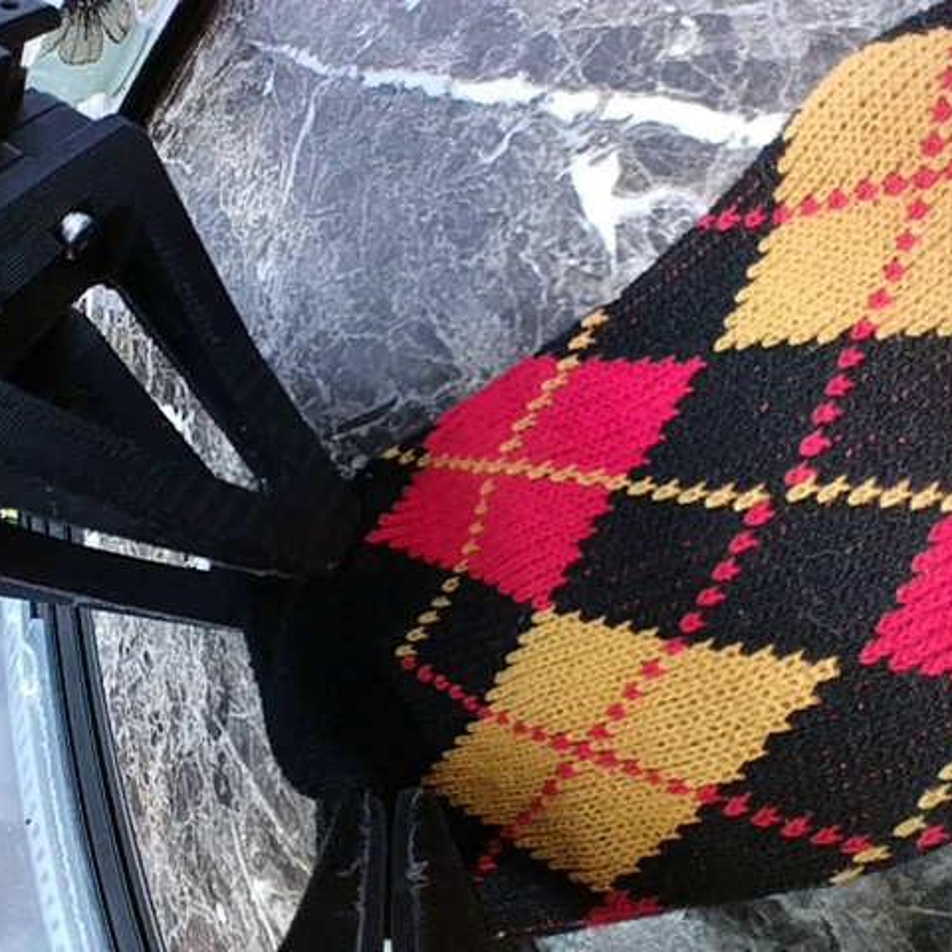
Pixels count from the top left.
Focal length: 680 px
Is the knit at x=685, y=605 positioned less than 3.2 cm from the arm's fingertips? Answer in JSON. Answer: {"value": false}
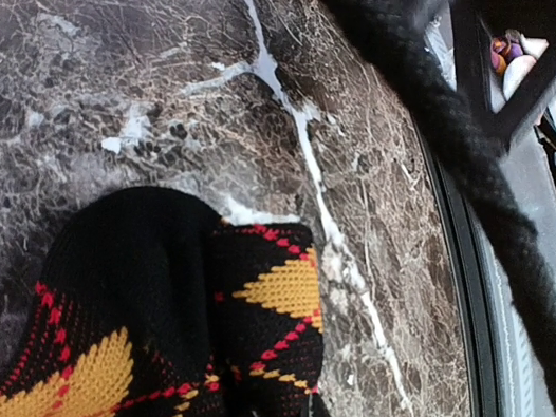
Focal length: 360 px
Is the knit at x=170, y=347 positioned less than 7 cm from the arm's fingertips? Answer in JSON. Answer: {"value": true}
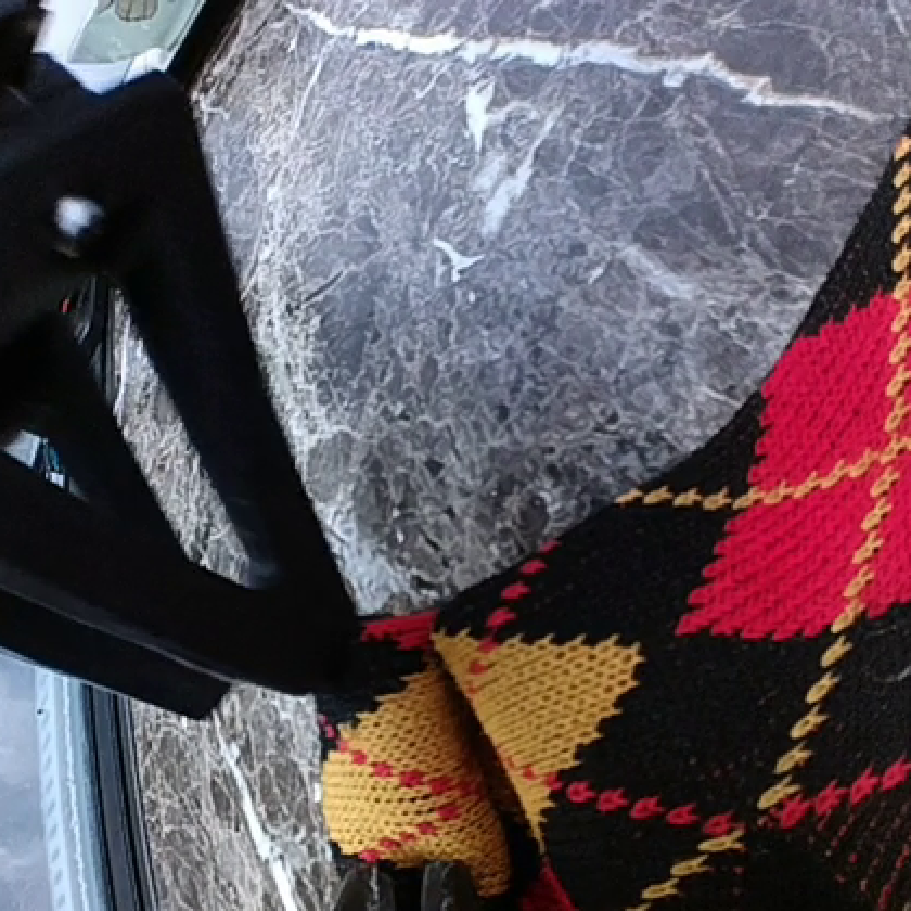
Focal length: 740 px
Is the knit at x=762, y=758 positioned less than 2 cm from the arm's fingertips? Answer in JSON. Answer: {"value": false}
